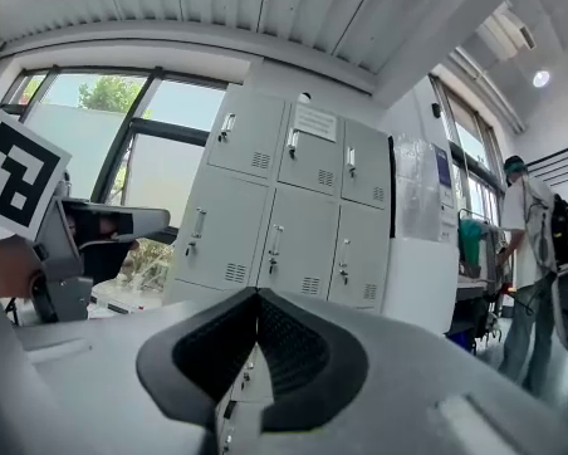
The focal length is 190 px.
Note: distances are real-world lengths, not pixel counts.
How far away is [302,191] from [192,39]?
1.68 metres

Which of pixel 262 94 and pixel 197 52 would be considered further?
pixel 197 52

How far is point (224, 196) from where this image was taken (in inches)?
26.55

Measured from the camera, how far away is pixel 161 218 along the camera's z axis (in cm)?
17.5

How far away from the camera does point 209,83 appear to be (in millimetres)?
1383

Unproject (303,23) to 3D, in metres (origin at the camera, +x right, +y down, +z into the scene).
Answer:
(0.219, -1.639, 1.016)

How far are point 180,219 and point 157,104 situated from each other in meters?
1.12

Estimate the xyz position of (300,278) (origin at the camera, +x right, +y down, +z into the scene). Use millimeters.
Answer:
(66, 195, 730)

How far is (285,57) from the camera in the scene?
4.033 ft

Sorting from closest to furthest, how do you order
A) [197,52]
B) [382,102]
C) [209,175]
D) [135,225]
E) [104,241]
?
[104,241], [135,225], [209,175], [197,52], [382,102]

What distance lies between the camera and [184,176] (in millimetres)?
1381

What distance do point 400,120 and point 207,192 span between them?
6.656 feet

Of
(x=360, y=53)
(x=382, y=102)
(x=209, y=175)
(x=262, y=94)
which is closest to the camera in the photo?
(x=209, y=175)

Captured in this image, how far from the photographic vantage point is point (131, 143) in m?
1.20

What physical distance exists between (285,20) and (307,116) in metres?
1.16

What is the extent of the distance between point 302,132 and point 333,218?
0.40 meters

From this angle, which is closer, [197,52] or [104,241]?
[104,241]

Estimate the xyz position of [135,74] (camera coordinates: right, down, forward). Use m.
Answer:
(-1.490, -1.496, 1.166)

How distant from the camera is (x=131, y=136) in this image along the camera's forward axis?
3.813 ft

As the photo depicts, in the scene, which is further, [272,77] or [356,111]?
[356,111]

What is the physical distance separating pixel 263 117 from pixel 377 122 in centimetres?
133.9

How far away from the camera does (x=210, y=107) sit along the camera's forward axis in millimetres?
1431

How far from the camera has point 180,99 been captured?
1.35 m
